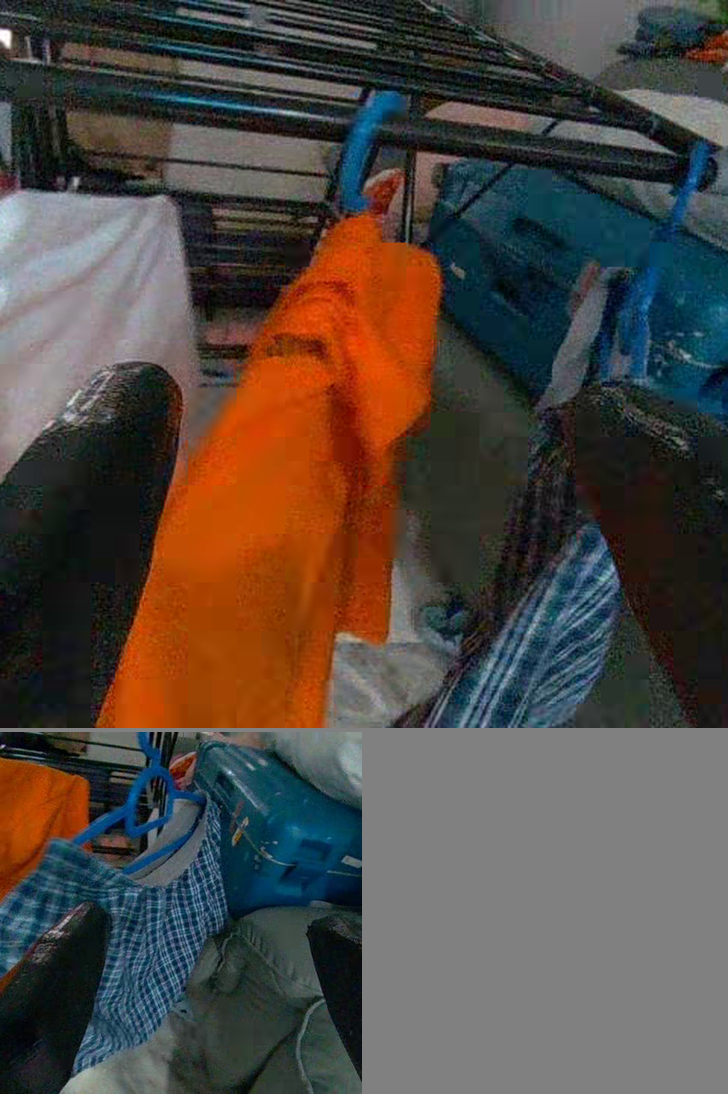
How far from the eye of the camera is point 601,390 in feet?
0.319

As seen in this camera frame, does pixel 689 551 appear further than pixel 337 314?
No

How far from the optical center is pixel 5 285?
29.8cm

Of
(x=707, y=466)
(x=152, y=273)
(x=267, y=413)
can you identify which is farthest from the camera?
(x=152, y=273)

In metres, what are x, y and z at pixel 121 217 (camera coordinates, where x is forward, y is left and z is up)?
(0.356, 0.141, 0.085)

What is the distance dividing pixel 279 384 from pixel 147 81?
0.470ft

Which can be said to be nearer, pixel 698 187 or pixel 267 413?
pixel 267 413

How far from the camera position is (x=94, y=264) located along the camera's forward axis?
0.338 m

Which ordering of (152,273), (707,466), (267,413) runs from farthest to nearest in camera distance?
1. (152,273)
2. (267,413)
3. (707,466)

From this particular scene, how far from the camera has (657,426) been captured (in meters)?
0.081

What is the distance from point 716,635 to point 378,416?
0.233 metres

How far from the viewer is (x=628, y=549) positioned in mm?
86

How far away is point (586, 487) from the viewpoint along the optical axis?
0.097 m

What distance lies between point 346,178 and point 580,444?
0.244 m

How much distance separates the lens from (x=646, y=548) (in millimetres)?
80

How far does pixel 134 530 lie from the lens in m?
0.078

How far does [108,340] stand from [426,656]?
78.9 cm

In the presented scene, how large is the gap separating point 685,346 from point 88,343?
0.599 metres

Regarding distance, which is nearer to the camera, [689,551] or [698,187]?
[689,551]

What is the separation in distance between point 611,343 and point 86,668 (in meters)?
0.439

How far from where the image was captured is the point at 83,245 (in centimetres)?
33.3

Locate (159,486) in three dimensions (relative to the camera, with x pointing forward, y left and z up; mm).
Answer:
(90, 30, -18)

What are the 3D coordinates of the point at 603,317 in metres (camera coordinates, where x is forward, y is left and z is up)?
(0.468, -0.179, 0.034)
